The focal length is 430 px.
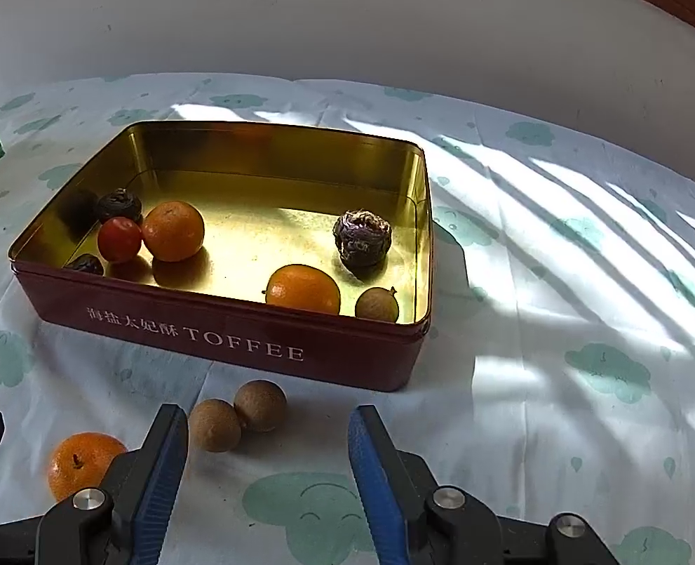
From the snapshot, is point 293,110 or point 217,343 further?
point 293,110

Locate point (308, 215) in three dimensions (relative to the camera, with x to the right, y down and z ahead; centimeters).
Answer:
(-2.7, -4.8, 31.1)

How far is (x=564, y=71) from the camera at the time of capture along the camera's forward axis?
1.787 feet

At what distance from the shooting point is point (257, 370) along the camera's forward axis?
217mm

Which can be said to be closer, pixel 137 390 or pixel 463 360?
pixel 137 390

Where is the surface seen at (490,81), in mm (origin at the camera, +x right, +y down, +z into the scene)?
(228, -303, 584)

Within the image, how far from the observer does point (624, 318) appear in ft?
0.895

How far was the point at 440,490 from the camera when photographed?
3.12 inches

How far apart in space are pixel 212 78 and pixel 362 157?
0.318 m

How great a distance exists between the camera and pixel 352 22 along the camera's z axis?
0.560 m

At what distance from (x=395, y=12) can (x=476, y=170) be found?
1.067 feet

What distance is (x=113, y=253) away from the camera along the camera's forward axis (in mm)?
246

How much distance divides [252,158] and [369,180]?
0.312ft

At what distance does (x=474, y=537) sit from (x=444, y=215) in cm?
28.6

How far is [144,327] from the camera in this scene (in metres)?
0.207

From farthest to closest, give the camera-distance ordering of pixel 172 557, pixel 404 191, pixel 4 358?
1. pixel 404 191
2. pixel 4 358
3. pixel 172 557

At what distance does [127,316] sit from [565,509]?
24.8 centimetres

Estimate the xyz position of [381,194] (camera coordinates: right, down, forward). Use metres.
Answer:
(0.027, -0.069, 0.334)

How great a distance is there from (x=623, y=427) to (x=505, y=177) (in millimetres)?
251

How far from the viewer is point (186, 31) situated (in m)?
0.596

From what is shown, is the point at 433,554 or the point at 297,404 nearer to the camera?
the point at 433,554

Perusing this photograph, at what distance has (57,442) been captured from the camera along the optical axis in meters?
0.170

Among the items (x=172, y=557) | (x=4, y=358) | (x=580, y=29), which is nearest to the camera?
(x=172, y=557)
